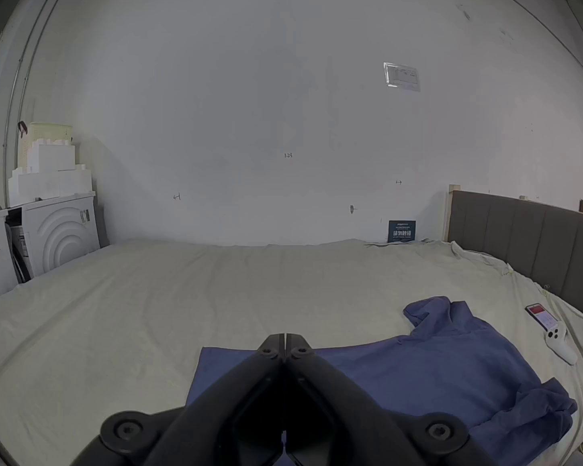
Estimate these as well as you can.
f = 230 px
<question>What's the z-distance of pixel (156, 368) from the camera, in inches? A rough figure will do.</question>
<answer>13 in</answer>
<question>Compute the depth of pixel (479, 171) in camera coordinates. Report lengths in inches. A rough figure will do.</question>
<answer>44 in</answer>
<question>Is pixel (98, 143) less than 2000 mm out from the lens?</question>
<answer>Yes</answer>
